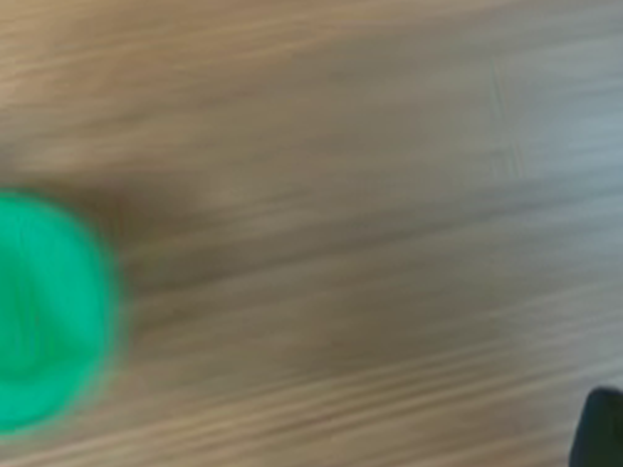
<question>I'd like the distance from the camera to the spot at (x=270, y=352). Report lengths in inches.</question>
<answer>12.1</answer>
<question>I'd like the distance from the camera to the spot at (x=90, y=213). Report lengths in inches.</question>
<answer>11.3</answer>
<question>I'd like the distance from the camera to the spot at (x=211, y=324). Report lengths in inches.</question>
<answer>11.9</answer>
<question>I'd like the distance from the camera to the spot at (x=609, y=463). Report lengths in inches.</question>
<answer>3.8</answer>
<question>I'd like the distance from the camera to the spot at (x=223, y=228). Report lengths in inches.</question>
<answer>11.8</answer>
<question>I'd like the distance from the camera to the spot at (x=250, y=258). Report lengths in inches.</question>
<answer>12.0</answer>
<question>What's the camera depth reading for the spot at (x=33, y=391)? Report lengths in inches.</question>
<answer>8.2</answer>
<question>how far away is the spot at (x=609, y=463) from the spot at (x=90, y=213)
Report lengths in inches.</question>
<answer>8.8</answer>
